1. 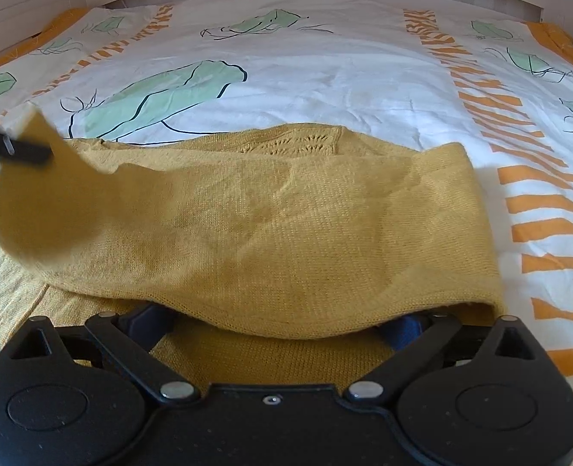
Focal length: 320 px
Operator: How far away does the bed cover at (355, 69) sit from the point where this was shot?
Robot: Roughly 14.1 in
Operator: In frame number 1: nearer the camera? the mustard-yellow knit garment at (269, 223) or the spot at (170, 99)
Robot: The mustard-yellow knit garment at (269, 223)
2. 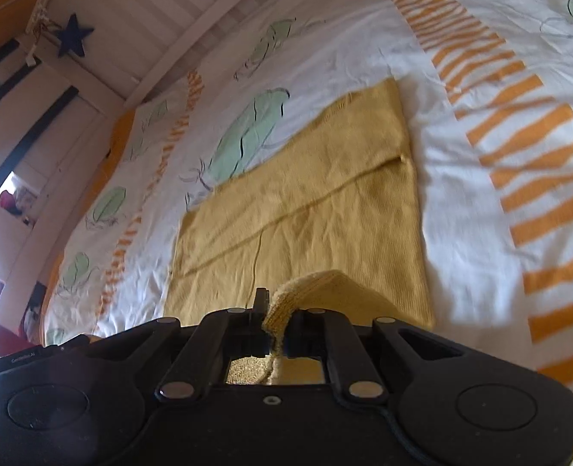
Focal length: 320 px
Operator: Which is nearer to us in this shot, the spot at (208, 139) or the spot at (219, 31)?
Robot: The spot at (208, 139)
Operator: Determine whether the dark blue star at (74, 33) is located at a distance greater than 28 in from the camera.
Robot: Yes
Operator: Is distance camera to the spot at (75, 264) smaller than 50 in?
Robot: Yes
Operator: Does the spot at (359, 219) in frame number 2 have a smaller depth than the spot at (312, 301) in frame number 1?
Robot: No
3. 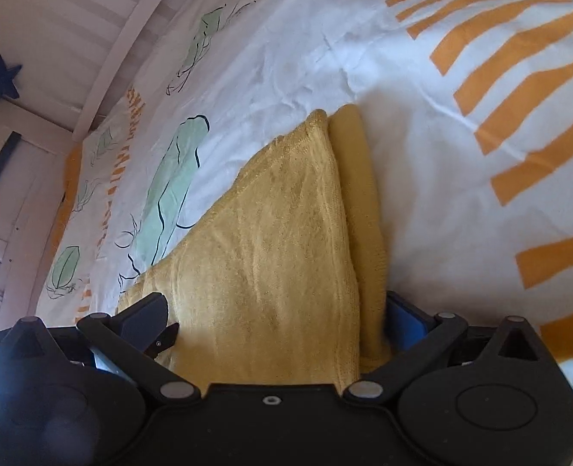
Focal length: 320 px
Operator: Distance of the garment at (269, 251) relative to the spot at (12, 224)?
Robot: Roughly 50.7 in
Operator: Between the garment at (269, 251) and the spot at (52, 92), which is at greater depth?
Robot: The spot at (52, 92)
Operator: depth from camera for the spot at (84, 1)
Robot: Roughly 28.7 in
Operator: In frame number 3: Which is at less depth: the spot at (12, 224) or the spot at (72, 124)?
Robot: The spot at (12, 224)
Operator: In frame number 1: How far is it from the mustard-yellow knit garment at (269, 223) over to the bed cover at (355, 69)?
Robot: Roughly 12.0 in
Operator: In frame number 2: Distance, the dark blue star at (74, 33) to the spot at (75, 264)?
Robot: Roughly 44.7 in
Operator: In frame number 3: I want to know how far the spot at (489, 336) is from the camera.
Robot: Roughly 3.0 in
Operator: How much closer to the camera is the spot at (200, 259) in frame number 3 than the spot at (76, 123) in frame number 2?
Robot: 37.5 in
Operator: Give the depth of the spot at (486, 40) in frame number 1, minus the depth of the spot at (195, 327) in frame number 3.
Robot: 12.5 in
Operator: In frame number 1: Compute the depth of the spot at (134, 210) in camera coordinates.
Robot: Roughly 6.2 in
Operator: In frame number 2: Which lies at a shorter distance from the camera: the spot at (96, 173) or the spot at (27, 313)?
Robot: The spot at (27, 313)
